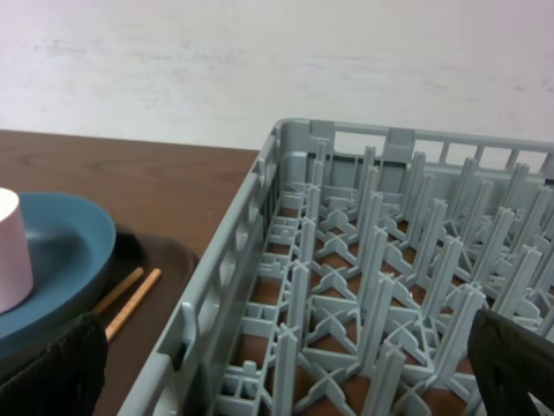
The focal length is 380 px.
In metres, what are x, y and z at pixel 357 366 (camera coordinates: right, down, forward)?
(0.057, 0.112, 0.264)

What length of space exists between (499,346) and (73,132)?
0.70 m

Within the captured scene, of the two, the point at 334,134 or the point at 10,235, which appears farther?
the point at 334,134

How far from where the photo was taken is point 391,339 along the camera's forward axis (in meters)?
0.28

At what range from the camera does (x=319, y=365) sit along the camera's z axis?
254mm

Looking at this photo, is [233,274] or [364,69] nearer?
[233,274]

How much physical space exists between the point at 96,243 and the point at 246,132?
1.028 ft

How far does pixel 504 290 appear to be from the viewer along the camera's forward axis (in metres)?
0.29

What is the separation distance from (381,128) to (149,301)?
0.31 m

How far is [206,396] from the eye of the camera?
8.87 inches

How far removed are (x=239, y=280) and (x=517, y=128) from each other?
0.50m

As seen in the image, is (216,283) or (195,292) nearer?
(195,292)

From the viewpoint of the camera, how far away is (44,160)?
0.56m

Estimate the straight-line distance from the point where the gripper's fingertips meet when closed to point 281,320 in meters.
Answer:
0.22

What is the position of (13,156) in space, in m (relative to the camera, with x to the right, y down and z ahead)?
(-0.398, -0.078, 0.563)

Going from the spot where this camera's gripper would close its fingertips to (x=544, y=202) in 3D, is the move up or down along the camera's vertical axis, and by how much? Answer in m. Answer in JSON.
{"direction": "up", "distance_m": 0.039}

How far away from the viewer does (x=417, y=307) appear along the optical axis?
12.37 inches

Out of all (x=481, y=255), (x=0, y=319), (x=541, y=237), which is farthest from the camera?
(x=541, y=237)

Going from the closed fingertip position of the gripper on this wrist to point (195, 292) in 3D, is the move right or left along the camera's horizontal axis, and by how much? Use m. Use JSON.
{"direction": "left", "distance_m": 0.044}

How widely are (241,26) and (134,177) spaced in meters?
0.26

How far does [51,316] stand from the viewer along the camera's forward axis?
0.25m

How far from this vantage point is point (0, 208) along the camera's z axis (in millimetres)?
298

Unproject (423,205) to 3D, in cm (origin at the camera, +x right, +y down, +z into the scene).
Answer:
(15.1, -0.3, 38.5)

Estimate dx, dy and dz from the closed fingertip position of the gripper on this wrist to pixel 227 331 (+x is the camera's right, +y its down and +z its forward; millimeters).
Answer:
(-35, 52, 169)

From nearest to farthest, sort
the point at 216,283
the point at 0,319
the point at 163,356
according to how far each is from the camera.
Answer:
the point at 163,356 → the point at 216,283 → the point at 0,319

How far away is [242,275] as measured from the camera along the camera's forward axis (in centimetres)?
29.9

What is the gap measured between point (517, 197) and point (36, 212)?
513mm
